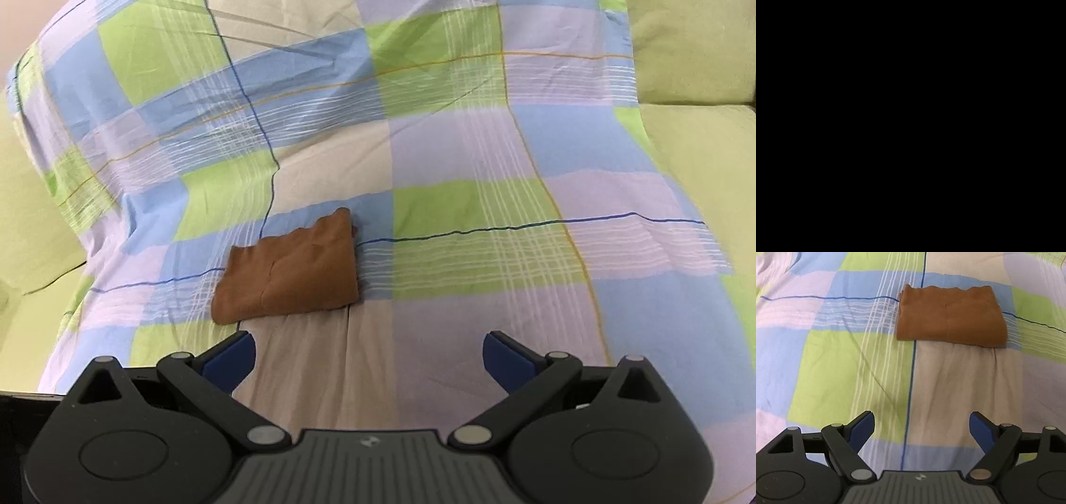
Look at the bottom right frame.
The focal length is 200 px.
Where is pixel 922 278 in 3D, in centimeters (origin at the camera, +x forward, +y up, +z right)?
(32.4, 17.4, 2.0)

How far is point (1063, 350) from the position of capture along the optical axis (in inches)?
10.60

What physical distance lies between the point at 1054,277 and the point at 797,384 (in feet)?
1.798

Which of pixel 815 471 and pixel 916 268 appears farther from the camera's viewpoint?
pixel 916 268

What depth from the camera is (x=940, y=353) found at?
0.270m

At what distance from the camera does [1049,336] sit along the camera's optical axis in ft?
0.918

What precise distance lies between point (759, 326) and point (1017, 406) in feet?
1.471

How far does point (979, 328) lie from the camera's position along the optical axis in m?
0.259

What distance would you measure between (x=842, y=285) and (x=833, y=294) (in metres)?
0.025

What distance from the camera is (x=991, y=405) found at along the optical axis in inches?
9.61

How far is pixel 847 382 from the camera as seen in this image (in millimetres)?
257

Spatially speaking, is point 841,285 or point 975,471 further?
point 841,285

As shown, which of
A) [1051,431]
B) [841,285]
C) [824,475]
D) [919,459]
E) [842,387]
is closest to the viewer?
[824,475]

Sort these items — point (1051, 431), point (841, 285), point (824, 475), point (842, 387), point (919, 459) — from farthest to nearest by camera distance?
point (841, 285), point (842, 387), point (919, 459), point (1051, 431), point (824, 475)

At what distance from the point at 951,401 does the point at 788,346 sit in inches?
10.17

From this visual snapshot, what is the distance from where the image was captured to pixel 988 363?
10.43 inches

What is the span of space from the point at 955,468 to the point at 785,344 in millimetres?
302

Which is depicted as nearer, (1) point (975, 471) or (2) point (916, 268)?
(1) point (975, 471)

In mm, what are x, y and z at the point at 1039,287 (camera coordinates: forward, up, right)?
(322, 184, 262)

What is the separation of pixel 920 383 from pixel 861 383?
0.249ft

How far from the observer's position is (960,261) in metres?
0.341

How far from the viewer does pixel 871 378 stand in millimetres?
258

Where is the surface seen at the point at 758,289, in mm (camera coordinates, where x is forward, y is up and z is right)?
(333, 196, -355)
